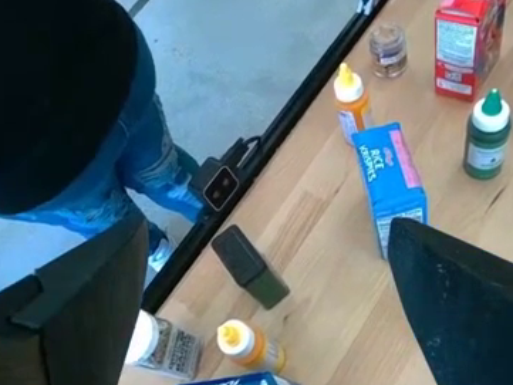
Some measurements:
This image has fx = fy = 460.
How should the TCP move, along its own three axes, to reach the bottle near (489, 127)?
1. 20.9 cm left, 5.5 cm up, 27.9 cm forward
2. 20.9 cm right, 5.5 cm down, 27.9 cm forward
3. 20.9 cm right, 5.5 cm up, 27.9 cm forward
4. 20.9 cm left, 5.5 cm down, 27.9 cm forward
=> 2.
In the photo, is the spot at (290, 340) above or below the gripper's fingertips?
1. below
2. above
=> 1.
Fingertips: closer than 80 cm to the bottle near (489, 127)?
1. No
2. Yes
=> 2.
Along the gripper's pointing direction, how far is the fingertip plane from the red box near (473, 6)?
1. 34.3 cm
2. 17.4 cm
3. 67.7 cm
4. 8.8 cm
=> 1.
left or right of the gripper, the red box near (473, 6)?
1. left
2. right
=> 2.
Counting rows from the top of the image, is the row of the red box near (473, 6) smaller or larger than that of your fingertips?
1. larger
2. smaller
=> 2.
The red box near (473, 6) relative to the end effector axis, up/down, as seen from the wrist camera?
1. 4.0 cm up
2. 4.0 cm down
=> 1.
